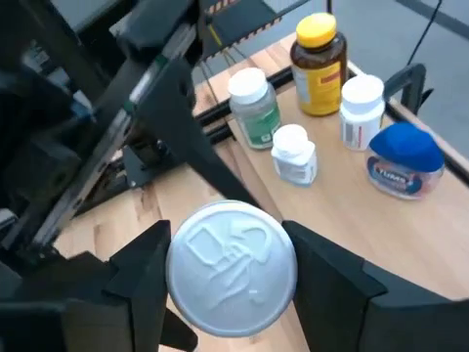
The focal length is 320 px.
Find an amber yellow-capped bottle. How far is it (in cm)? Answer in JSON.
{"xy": [318, 53], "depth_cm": 41.0}
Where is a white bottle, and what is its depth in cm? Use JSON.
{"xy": [294, 156], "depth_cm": 39.3}
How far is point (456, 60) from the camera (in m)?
1.50
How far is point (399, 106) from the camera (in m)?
0.49
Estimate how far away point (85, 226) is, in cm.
61.6
